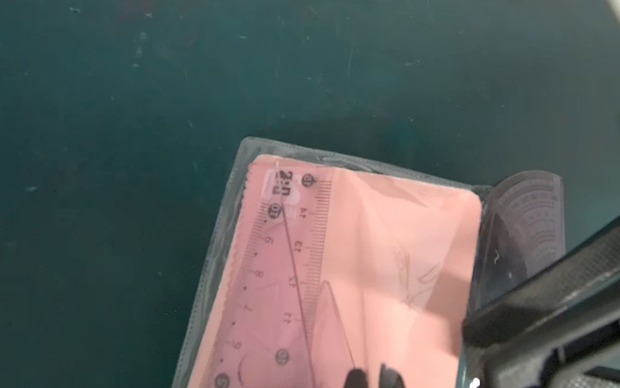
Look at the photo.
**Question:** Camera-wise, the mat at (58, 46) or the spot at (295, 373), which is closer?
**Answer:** the spot at (295, 373)

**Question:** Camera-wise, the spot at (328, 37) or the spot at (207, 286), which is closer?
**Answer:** the spot at (207, 286)

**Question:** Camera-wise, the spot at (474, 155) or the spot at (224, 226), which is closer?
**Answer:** the spot at (224, 226)

